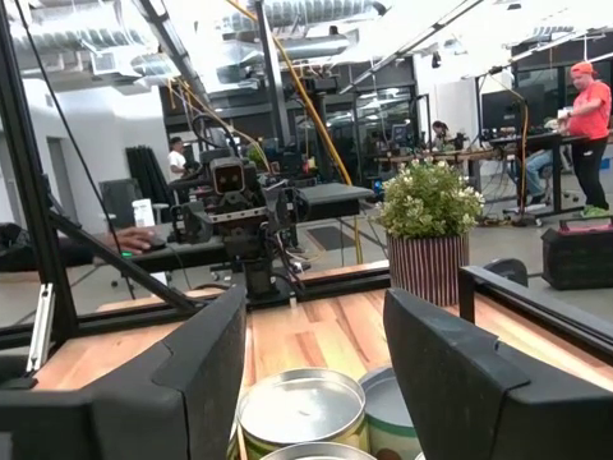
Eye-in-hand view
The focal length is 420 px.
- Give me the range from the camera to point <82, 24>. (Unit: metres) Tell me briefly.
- The distance between the lens and point <82, 24> is 3.796 m.
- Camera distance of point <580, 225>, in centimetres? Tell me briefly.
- Point <580, 225> has a depth from the camera of 288.5 cm.
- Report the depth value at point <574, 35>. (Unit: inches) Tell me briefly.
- Measured from the camera, point <574, 35> is 198.6 in away.
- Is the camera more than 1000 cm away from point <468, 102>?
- No
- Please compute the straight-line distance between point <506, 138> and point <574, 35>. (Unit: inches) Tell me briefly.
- Taking depth into account, point <506, 138> and point <574, 35> are 78.2 in apart.
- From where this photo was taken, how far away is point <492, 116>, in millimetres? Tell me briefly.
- Relative to the camera, point <492, 116> sits at a depth of 4461 mm.
